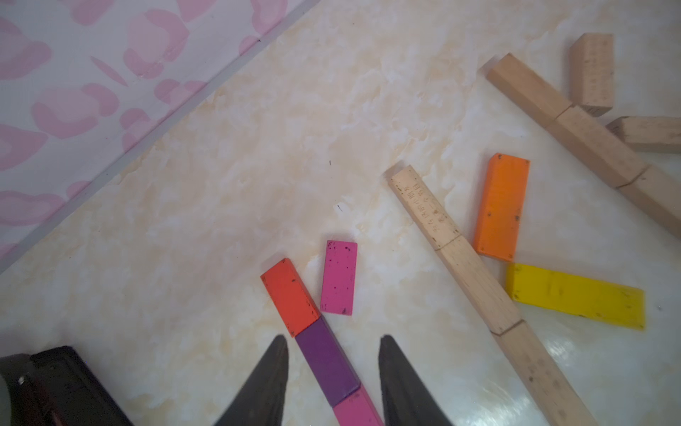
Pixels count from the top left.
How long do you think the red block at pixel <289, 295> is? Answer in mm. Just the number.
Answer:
60
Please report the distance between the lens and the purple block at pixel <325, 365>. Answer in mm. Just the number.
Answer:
205
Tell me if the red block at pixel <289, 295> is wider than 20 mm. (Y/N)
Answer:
Y.
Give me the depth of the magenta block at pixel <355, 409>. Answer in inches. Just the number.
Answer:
7.7
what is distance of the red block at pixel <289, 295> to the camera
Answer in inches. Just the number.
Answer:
8.7
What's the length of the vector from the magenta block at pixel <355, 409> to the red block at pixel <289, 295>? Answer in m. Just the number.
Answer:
0.102
